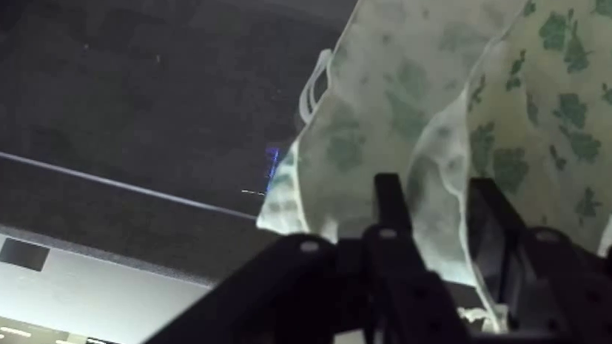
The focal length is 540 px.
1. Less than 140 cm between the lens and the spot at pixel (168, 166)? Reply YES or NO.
YES
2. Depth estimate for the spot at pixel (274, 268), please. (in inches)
4.4
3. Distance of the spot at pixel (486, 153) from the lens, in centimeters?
18.2
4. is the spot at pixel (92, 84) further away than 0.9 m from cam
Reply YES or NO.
NO
